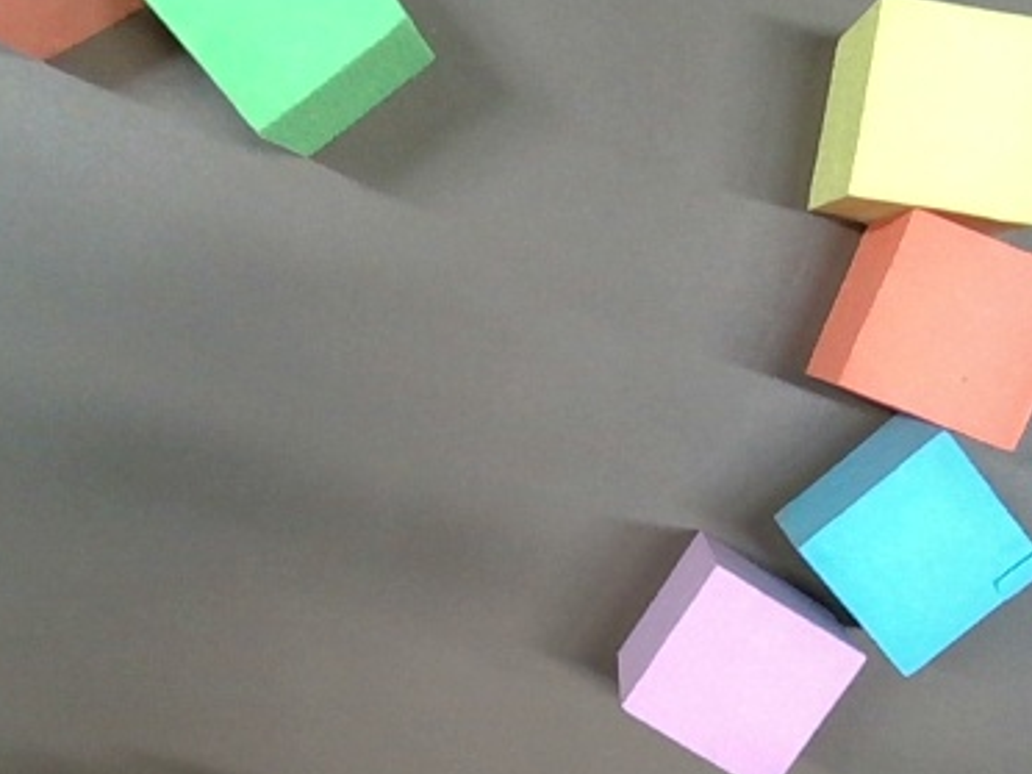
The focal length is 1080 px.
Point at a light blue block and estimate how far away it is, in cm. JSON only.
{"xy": [903, 528], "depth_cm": 35.1}
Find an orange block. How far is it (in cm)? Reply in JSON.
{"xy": [952, 320], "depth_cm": 33.8}
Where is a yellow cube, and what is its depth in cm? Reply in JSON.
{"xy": [952, 92], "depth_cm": 32.5}
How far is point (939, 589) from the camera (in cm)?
35.5
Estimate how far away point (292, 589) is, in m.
0.42
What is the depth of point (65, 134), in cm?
38.7
